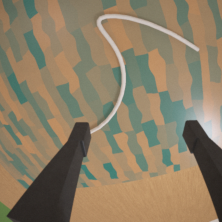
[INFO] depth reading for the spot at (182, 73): 0.208 m
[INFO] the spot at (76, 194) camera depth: 2.054 m
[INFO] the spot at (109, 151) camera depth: 0.298 m
